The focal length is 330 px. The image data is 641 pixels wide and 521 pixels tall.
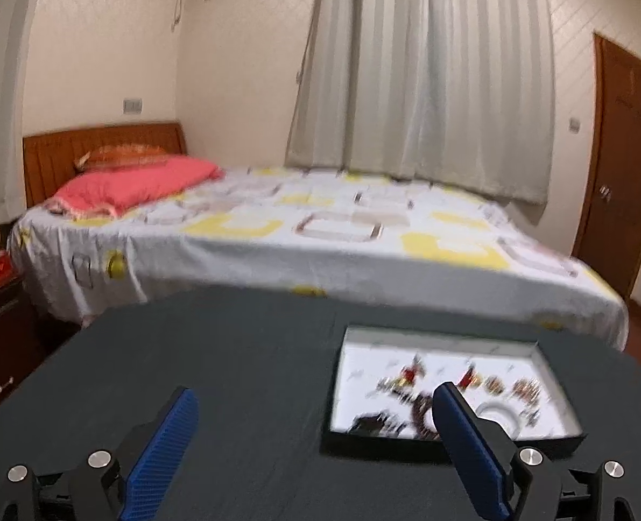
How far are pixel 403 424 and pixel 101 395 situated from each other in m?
0.395

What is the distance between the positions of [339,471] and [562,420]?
320mm

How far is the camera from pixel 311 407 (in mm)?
371

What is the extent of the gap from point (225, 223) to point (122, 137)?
1.252m

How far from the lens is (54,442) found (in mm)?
253

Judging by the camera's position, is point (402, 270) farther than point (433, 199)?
No

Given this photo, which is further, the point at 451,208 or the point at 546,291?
the point at 451,208

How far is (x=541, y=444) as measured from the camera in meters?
0.269

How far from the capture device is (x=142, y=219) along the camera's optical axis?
92.0cm

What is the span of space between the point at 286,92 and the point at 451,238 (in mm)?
1610

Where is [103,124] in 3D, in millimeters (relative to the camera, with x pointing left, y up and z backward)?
(1196, 808, -1443)

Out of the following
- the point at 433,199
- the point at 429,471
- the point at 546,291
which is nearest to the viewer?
the point at 429,471

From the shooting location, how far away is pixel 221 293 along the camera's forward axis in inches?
26.16

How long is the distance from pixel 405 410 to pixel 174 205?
3.422ft

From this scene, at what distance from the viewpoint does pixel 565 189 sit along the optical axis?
174.9 centimetres

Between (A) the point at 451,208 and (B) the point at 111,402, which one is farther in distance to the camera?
(A) the point at 451,208

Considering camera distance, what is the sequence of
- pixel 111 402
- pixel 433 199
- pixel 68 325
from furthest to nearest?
pixel 433 199 > pixel 68 325 > pixel 111 402

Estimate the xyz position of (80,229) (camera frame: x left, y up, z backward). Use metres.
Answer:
(0.740, 0.123, -0.829)

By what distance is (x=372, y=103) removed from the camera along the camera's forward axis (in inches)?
70.20

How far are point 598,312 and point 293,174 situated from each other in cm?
166.9

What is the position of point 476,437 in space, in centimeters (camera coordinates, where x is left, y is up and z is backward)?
(-4.5, -4.8, -7.6)

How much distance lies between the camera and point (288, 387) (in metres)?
0.405

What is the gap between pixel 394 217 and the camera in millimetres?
1028
